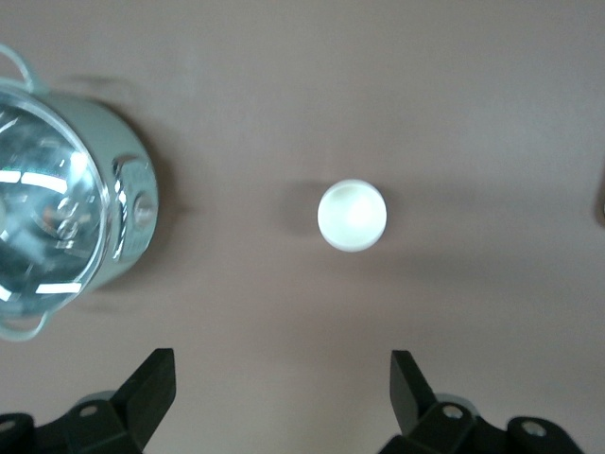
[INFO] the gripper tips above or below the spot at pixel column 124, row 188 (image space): below
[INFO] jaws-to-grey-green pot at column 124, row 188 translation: 18.3 cm left, 8.7 cm up and 23.2 cm forward
